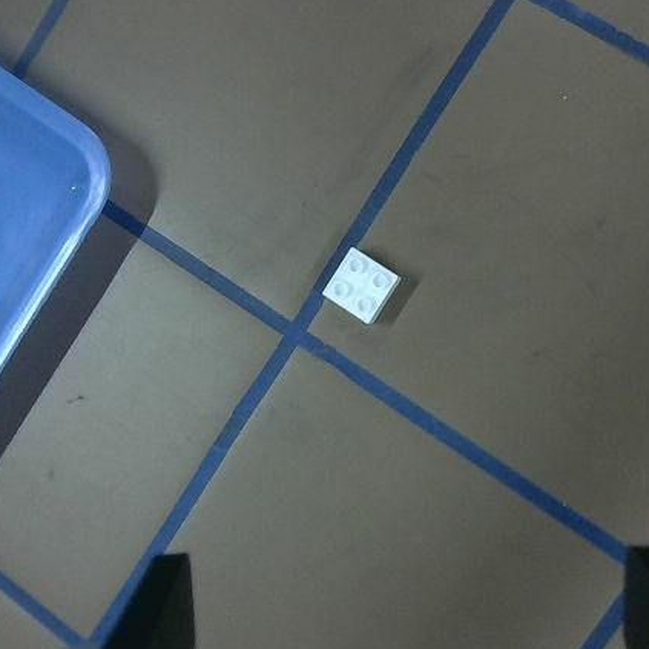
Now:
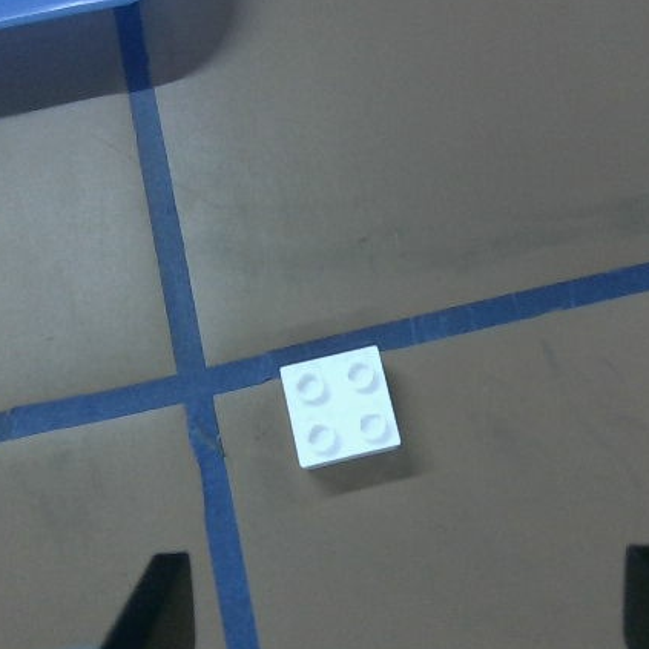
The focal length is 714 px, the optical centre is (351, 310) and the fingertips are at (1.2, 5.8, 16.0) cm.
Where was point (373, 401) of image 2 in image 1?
[371, 270]
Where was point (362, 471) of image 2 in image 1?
[395, 302]
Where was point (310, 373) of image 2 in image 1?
[336, 283]
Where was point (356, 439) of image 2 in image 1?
[379, 292]
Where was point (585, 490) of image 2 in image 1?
[493, 222]
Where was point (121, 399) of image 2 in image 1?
[271, 367]
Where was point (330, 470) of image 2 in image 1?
[382, 314]
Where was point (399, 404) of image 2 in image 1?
[383, 261]
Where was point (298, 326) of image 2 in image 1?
[312, 268]
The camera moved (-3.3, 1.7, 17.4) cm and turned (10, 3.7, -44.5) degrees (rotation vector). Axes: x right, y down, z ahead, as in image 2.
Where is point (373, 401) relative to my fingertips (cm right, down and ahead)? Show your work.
In image 1: (371, 270)
Lens distortion: small
Without the rotation = (371, 270) rotated by (-10, -3.7, 44.5) degrees = (305, 391)
Disparity in x = 305 - 373 = -68 px
Pixels from centre = 305 - 351 = -46 px
Depth = (focal length · move right - pixels from centre · move ahead) / disparity = (714 · (-3.3) - (-46) · 17.4) / (-68) = (-2356.2 - (-800.4)) / (-68) = -1555.8 / (-68) = 22.9 cm
Right of the camera = (x - centre x) · depth / focal length = (373 - 351) · 22.9 / 714 = 0.7 cm
Down from the camera = (y - centre y) · depth / focal length = (401 - 310) · 22.9 / 714 = 2.9 cm
From the fingertips = (right, down, depth) - fingertips = (0.7, 2.9, 22.9) - (1.2, 5.8, 16.0) = (-0.5, -2.9, 6.9) cm
Between the fingers? no
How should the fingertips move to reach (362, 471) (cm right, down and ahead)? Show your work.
In image 1: (395, 302)
Lens distortion: small
Without the rotation = (395, 302) rotated by (-10, -3.7, 44.5) degrees = (300, 432)
Disparity in x = 300 - 362 = -62 px
Pixels from centre = 300 - 351 = -51 px
Depth = (focal length · move right - pixels from centre · move ahead) / disparity = (714 · (-3.3) - (-51) · 17.4) / (-62) = (-2356.2 - (-887.4)) / (-62) = -1468.8 / (-62) = 23.7 cm
Right of the camera = (x - centre x) · depth / focal length = (362 - 351) · 23.7 / 714 = 0.4 cm
Down from the camera = (y - centre y) · depth / focal length = (471 - 310) · 23.7 / 714 = 5.3 cm
From the fingertips = (right, down, depth) - fingertips = (0.4, 5.3, 23.7) - (1.2, 5.8, 16.0) = (-0.8, -0.5, 7.7) cm
Between the fingers? no
